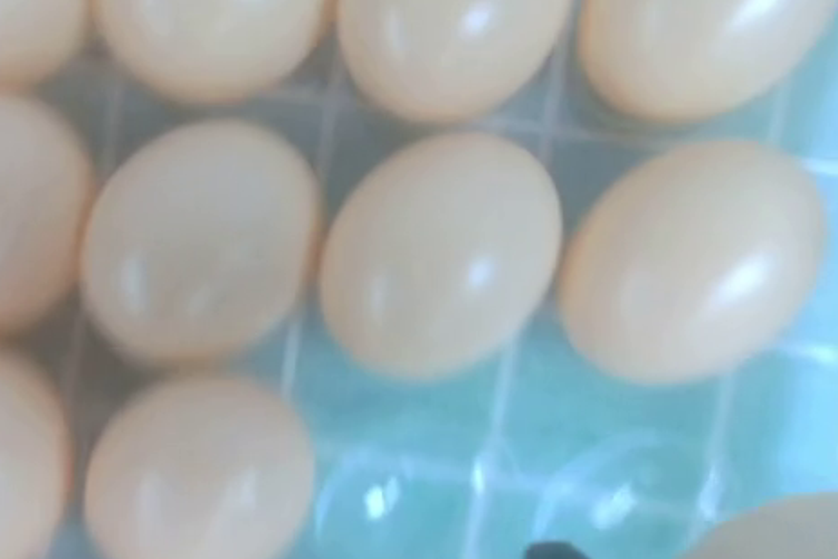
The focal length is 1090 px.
Input: For a two-finger grasp, how wide is the egg at (694, 265) (cm)? No need to be exact.
Output: 5 cm
Input: Estimate the distance between the camera and the egg at (694, 265). I need it in cm. No need to be exact.
Output: 20 cm
